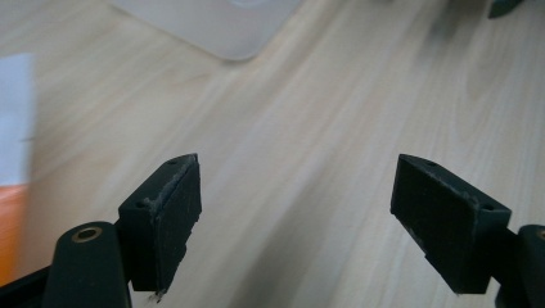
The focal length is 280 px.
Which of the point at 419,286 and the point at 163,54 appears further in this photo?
the point at 163,54

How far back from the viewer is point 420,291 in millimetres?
138

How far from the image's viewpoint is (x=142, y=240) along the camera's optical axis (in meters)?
0.061

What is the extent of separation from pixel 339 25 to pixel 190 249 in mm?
202

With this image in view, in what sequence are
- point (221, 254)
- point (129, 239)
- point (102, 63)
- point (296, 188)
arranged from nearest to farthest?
point (129, 239), point (221, 254), point (296, 188), point (102, 63)

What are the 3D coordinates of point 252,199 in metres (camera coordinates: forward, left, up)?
(0.152, 0.011, -0.025)

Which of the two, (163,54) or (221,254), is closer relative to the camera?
(221,254)

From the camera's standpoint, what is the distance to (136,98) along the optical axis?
175mm

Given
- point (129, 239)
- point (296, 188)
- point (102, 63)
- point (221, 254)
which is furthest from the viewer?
point (102, 63)

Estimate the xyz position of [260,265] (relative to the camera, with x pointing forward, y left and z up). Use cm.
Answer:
(13.7, 0.6, -5.4)

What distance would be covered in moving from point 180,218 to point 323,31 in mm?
199

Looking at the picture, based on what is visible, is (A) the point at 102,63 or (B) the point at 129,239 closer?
(B) the point at 129,239

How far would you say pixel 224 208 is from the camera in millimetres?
148

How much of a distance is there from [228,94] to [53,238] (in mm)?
121

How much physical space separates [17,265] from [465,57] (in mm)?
318

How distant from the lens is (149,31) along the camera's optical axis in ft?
0.663

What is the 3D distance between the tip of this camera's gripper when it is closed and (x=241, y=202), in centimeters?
4.9

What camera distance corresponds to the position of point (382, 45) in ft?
0.725

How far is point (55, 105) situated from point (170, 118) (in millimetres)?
68

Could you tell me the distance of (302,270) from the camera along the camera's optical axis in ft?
0.451

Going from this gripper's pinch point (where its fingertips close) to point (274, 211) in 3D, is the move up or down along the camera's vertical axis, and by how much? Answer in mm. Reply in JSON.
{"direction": "down", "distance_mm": 23}

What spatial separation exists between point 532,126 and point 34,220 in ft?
1.027

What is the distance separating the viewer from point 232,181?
156 millimetres

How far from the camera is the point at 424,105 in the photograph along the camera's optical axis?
196mm

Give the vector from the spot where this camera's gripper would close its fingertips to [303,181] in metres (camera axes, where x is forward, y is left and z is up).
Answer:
(0.046, -0.008, -0.008)

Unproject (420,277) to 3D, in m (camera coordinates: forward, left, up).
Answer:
(0.141, -0.075, -0.063)

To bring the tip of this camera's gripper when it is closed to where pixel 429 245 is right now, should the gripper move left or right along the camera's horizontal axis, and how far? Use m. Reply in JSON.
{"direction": "right", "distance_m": 0.035}
